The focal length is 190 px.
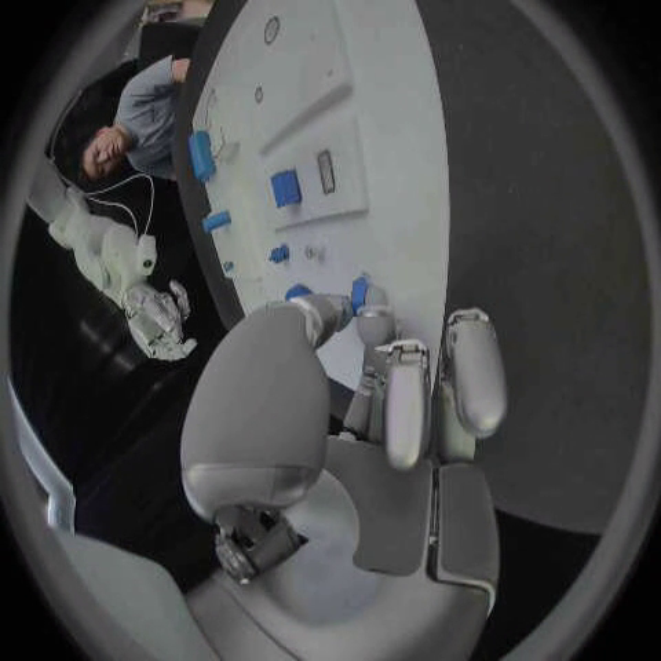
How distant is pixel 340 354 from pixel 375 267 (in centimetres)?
9.7

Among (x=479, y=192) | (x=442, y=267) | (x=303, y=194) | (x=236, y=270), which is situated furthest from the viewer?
(x=236, y=270)

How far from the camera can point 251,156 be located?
154 mm

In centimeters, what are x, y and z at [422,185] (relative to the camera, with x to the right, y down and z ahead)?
(5.0, -6.6, 8.6)

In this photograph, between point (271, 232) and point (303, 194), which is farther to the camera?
point (271, 232)

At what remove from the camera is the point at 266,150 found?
14.0 centimetres

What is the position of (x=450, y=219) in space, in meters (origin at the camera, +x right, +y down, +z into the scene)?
(0.066, -0.050, 0.086)

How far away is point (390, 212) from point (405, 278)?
0.121 feet

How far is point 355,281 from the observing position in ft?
0.436

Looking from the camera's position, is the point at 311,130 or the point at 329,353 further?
the point at 329,353

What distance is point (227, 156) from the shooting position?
0.174 m

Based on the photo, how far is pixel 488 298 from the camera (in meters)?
0.090

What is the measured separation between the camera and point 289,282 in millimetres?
213

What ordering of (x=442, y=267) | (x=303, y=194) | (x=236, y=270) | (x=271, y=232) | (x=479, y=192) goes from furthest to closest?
(x=236, y=270) → (x=271, y=232) → (x=303, y=194) → (x=442, y=267) → (x=479, y=192)

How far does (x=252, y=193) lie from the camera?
0.177 meters

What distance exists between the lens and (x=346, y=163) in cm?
10.2

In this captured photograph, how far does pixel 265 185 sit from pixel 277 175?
0.166ft

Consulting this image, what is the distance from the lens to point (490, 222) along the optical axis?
73 mm

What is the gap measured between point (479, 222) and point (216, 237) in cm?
36.7

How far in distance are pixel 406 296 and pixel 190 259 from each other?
658mm

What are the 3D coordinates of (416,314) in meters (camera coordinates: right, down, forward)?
(0.059, -0.009, 0.126)

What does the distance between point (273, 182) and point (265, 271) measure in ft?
0.411

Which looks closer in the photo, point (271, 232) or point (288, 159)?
point (288, 159)
